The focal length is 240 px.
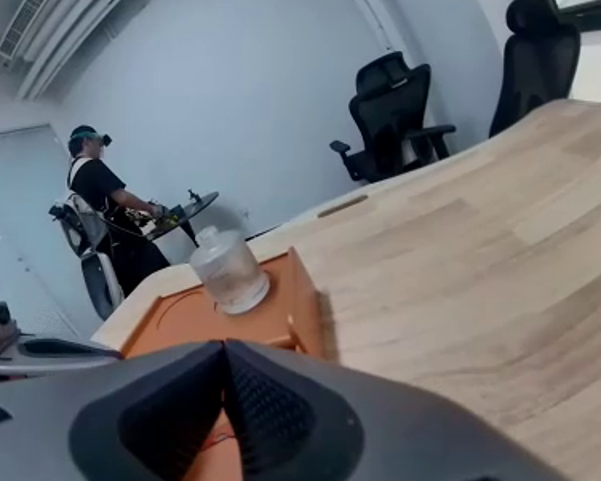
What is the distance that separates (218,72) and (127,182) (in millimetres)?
1482

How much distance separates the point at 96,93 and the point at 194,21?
4.158 ft

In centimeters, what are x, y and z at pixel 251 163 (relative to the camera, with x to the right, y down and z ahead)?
(-41.5, -69.2, 207.8)

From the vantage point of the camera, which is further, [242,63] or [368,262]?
[242,63]

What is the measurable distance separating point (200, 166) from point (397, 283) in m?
2.167

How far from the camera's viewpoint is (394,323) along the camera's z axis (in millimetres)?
255

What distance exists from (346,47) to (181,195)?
6.597 ft

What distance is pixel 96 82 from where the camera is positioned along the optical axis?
1548mm

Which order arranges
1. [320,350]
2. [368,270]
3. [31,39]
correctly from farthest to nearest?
[31,39] → [368,270] → [320,350]

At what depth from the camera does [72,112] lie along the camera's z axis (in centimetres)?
162.9

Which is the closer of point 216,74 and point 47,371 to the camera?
point 47,371

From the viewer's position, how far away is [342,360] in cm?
24.1

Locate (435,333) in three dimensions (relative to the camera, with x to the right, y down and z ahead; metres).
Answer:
(0.131, 0.087, 0.226)

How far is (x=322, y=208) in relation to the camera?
603 millimetres

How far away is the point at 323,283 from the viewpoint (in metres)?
0.357

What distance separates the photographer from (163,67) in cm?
160.5

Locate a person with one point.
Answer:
(99, 205)

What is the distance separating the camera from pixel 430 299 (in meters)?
0.260
